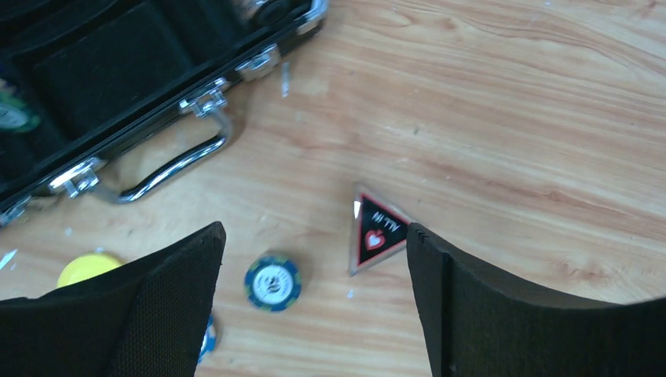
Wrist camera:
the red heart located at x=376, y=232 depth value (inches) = 10
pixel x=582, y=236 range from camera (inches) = 11
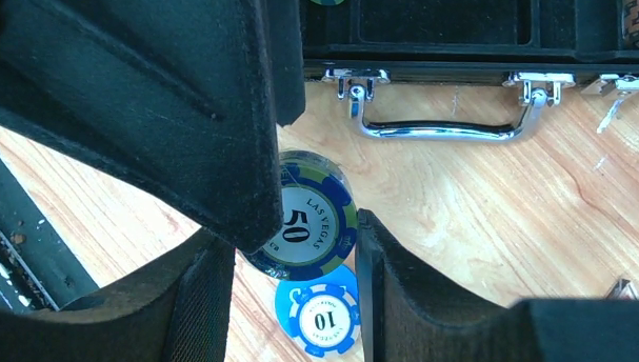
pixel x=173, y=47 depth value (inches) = 3
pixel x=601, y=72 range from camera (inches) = 9
